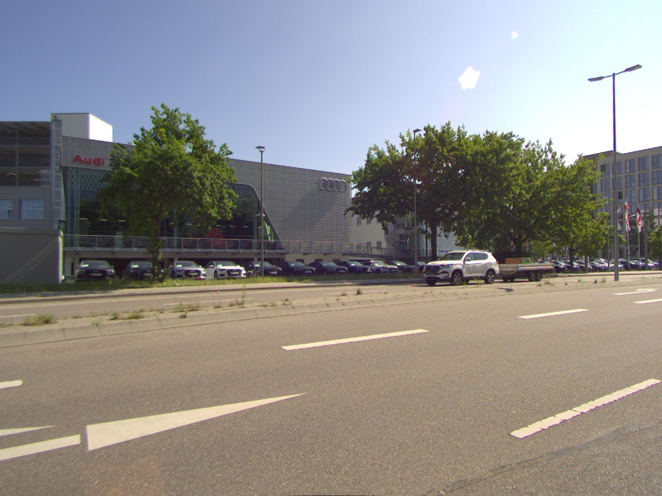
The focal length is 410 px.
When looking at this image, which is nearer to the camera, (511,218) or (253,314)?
(253,314)

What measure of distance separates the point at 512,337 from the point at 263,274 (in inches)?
712

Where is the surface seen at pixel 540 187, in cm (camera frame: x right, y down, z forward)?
(1802, -500, 3497)

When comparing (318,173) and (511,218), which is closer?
(511,218)

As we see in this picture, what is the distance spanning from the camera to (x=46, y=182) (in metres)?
64.4

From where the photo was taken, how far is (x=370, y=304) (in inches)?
424

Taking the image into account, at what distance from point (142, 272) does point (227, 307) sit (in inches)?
663

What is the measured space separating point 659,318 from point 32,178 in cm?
9194

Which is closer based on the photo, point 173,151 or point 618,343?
point 618,343

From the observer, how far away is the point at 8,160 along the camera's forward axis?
75.6 m

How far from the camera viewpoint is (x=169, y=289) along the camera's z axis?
17890 millimetres

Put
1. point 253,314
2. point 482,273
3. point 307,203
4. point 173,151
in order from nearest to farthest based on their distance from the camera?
point 253,314, point 173,151, point 482,273, point 307,203

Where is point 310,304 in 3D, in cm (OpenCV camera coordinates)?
(-48, 131, 977)

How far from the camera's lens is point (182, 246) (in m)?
38.0

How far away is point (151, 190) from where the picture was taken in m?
18.5

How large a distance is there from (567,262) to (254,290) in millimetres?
39728

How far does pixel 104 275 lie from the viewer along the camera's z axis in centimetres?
1961

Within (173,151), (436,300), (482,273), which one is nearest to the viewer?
(436,300)

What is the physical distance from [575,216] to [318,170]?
26826 millimetres

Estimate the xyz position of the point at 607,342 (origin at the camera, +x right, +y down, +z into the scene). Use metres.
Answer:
(4.58, 1.50, 6.70)

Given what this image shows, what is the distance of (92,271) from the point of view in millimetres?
21835

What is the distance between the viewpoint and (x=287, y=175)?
45844 millimetres

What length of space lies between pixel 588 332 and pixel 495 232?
3676 centimetres
